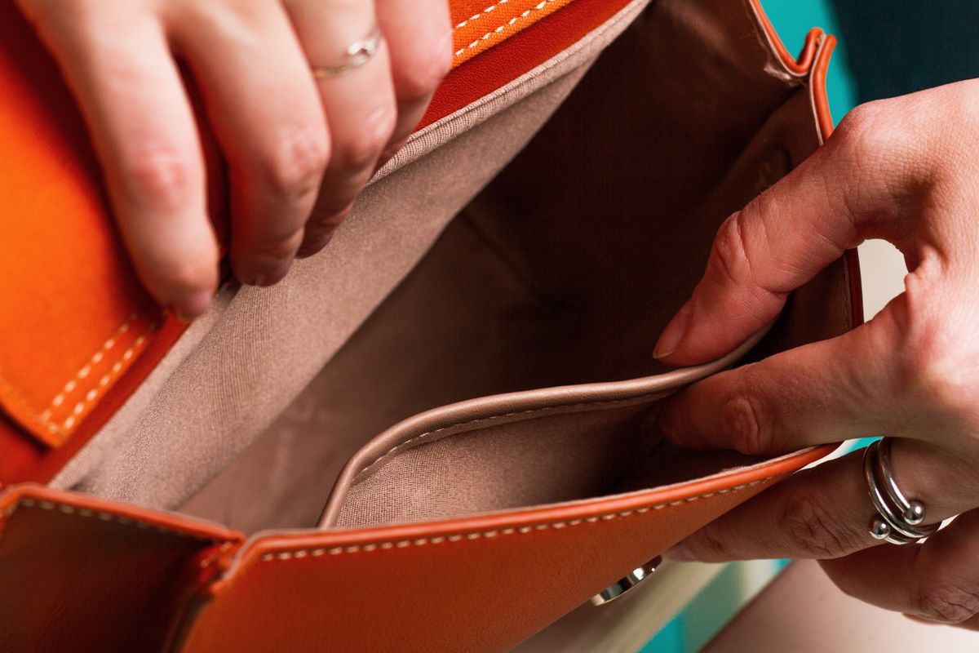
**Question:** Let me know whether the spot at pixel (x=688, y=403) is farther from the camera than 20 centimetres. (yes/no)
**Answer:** yes

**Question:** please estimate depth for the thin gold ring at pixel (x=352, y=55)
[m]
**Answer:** Estimated at 0.261 metres.

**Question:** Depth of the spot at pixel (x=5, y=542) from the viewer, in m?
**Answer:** Maybe 0.256 metres.

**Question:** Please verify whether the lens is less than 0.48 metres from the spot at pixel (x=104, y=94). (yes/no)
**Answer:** yes

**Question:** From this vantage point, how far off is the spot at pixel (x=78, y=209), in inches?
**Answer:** Approximately 10.2 inches.

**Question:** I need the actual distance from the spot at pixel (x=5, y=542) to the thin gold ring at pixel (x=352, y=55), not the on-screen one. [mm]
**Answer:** Straight line: 119 millimetres.

